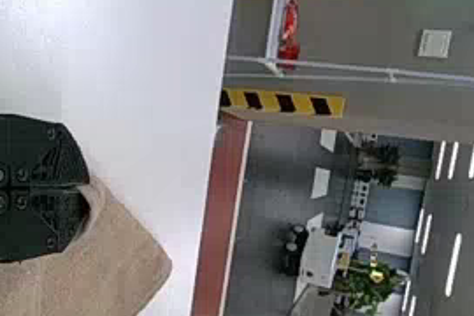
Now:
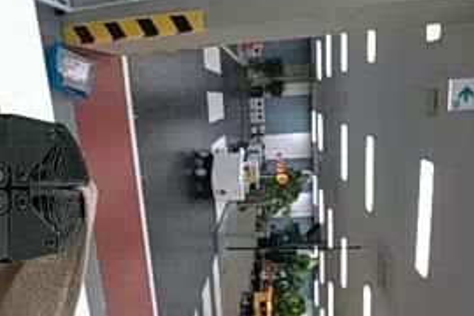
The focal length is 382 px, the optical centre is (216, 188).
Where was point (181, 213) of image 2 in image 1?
[262, 284]
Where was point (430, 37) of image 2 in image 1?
out of view
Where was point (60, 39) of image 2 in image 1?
hidden
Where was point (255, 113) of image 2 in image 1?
[357, 196]
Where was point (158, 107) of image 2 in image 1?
[268, 175]
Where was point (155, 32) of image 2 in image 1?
[291, 109]
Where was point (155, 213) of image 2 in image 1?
[238, 279]
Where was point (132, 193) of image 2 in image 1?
[222, 255]
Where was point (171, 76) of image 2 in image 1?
[287, 146]
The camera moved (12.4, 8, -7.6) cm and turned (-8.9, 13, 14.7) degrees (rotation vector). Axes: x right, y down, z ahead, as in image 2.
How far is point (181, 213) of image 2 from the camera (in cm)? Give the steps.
In image 1: (262, 284)
Lens distortion: small
Corrected for the turn = (262, 284) rotated by (8.9, -13, -14.7) degrees = (190, 219)
Disparity in x = 190 − 181 = 9 px, too small to triangulate
Estimated depth ≈ 468.3 cm
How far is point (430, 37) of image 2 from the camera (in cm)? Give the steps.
In image 1: out of view, so can't triangulate
Estimated depth ≈ 360.8 cm
